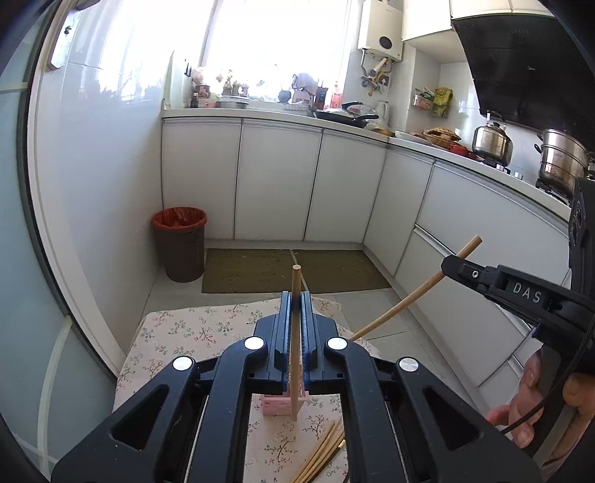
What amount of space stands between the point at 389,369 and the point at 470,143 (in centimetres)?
162.4

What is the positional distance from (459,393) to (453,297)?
41.7 centimetres

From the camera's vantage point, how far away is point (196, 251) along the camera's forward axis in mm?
972

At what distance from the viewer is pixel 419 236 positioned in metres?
0.962

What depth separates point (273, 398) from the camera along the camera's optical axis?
29.7cm

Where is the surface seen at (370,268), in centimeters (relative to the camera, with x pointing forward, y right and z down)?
(136.3, 45.2, 15.5)

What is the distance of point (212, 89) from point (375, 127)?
45.75 inches

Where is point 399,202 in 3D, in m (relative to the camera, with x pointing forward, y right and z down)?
(1.101, 0.530, -0.210)

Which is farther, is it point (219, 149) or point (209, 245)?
point (209, 245)

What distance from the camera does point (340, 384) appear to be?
6.7cm

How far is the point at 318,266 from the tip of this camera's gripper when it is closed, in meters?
1.177

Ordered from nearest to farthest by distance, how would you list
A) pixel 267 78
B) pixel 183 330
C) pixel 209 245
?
pixel 183 330, pixel 209 245, pixel 267 78

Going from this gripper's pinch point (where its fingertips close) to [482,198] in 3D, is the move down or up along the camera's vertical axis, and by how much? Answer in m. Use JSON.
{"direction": "up", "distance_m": 0.195}

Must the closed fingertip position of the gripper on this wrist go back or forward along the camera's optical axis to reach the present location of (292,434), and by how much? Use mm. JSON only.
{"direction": "forward", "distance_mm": 183}

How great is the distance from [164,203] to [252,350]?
1217mm

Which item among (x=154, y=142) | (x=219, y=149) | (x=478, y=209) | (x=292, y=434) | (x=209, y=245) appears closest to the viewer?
(x=292, y=434)

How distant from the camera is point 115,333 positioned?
1.698 feet

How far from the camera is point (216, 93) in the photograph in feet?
4.160

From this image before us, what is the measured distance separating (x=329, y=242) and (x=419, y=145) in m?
0.794

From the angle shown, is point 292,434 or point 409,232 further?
point 409,232

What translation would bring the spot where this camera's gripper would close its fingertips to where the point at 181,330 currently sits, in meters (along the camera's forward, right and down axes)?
(0.346, -0.280, 0.178)

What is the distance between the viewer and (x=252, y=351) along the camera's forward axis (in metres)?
0.075

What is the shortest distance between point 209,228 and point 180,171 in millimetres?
355

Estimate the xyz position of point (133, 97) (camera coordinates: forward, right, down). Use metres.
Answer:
(0.507, -0.558, -0.497)

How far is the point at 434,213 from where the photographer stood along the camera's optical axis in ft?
2.830

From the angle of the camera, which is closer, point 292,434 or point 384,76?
point 292,434

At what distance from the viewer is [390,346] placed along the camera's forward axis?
83.8cm
